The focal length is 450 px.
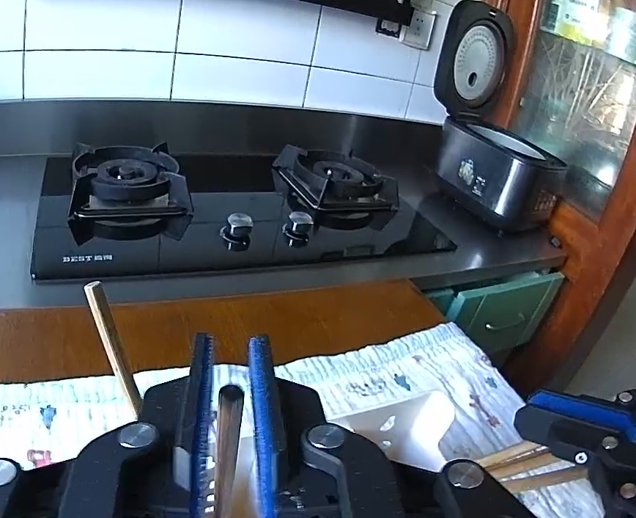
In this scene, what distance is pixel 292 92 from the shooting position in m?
1.03

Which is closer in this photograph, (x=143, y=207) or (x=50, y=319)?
(x=50, y=319)

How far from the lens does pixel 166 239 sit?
0.66 m

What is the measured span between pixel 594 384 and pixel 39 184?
5.393 feet

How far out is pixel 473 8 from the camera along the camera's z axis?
3.009 ft

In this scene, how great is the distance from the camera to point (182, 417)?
0.269 feet

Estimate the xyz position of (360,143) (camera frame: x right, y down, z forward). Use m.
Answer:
(0.117, -0.302, 1.173)

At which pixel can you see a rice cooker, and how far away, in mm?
(491, 171), 937 mm

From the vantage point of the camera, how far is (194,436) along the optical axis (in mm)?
78

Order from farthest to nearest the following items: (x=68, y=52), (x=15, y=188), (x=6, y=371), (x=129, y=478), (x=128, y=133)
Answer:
(x=128, y=133) > (x=68, y=52) > (x=15, y=188) > (x=6, y=371) > (x=129, y=478)

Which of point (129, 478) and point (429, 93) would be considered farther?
point (429, 93)

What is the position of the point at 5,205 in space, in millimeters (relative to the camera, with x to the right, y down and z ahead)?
(-518, -87, 622)

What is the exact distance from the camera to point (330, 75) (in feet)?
3.46

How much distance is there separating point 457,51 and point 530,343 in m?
0.76

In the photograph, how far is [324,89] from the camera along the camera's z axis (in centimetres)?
106.9

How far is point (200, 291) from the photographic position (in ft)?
1.91

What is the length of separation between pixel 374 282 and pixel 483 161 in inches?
17.63

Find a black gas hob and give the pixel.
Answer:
[227, 215]

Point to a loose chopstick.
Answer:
(227, 464)

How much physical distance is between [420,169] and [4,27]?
109.6 cm
